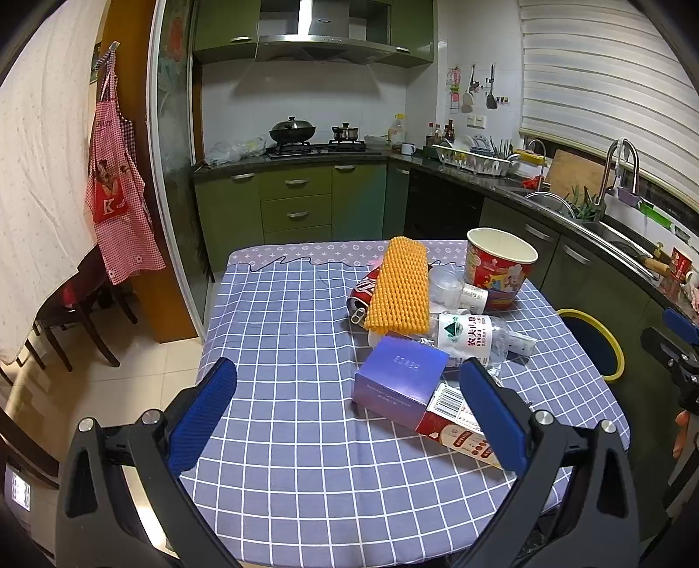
how far is pixel (262,490) from pixel (393,165) in real life
a: 6.9 m b: 1.8 m c: 3.5 m d: 0.9 m
=> b
How far away from the viewer does pixel (149,360) sit?
a: 1.1 m b: 3.6 m c: 2.0 m
=> a
How much farther from the viewer is pixel (212,185) than pixel (429,378)?
a: 1.8 m b: 1.1 m
=> b
In this picture, how far from the camera is pixel (441,211)?
a: 1.3 m b: 2.1 m
=> a
